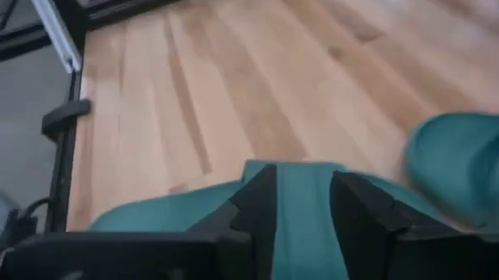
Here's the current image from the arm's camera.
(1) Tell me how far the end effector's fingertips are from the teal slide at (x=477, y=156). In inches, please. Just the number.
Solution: 6.6
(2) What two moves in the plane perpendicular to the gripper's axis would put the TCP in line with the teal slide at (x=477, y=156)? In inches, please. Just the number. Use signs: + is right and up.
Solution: [5.4, -1.5]
